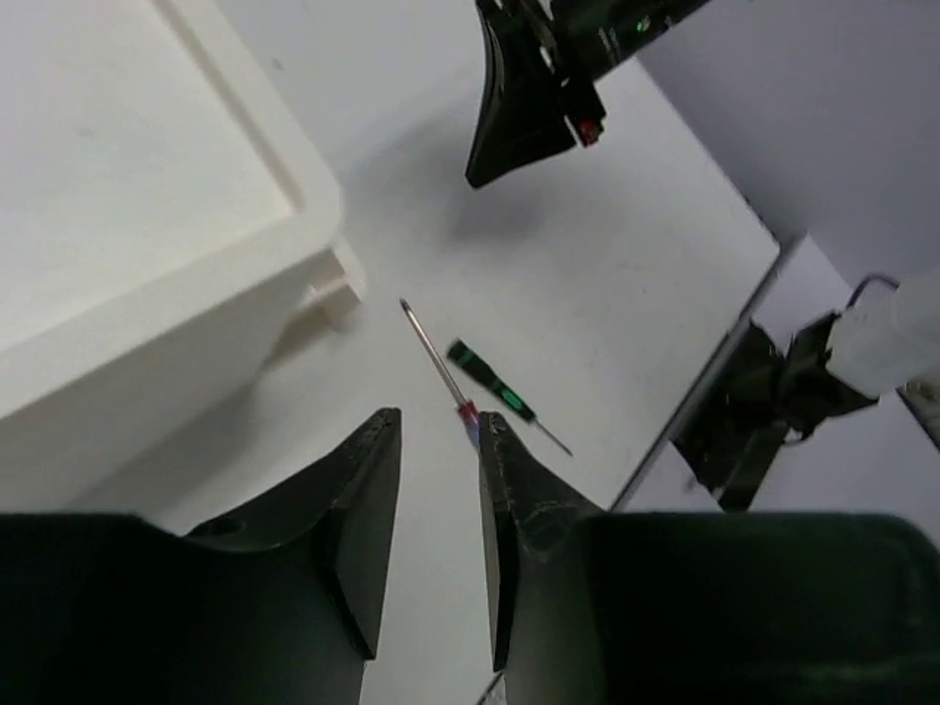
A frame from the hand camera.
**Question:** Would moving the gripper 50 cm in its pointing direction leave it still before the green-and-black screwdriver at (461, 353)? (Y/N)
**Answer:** N

